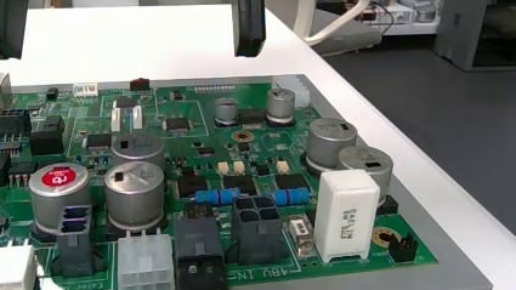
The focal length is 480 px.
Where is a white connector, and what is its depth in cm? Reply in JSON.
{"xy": [142, 272], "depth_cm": 12.0}
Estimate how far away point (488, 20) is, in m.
2.86
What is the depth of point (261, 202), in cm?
14.3
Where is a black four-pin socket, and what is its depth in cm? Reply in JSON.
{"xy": [259, 229], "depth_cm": 12.8}
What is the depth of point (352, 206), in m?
0.13
